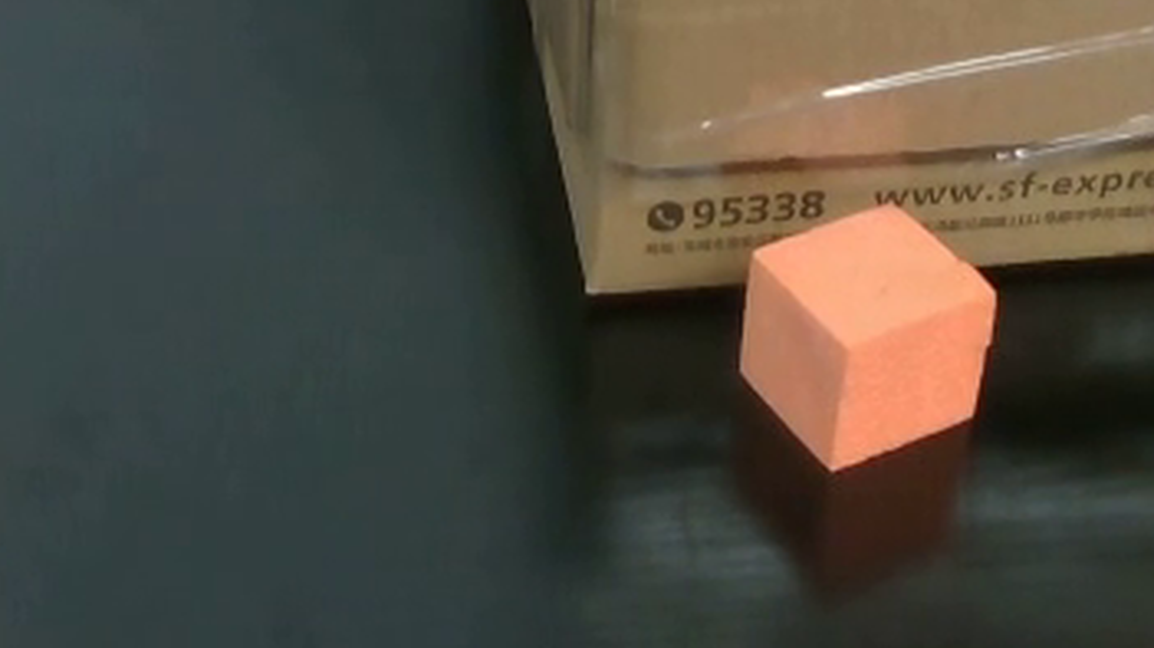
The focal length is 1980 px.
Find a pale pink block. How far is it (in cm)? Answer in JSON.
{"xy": [866, 317], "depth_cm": 40.4}
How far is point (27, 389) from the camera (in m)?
0.457
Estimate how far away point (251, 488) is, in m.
0.428
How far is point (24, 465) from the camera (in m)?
0.438
